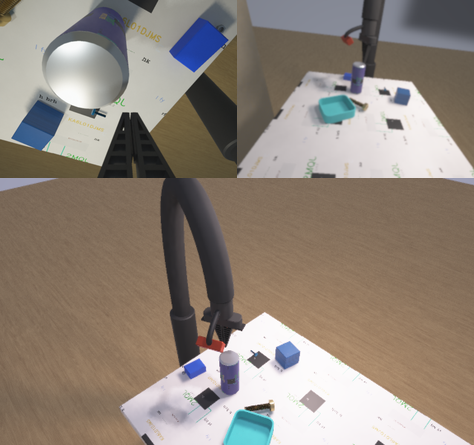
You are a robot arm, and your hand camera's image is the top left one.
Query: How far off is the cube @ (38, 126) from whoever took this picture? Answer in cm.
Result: 24 centimetres.
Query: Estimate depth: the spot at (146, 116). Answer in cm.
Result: 29 centimetres.
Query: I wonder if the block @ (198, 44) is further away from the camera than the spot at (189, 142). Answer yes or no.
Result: No.
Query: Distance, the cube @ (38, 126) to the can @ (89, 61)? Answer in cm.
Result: 20 centimetres.
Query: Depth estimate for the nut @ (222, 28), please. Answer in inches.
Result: 8 inches.
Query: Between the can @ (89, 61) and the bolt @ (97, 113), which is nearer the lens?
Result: The can.
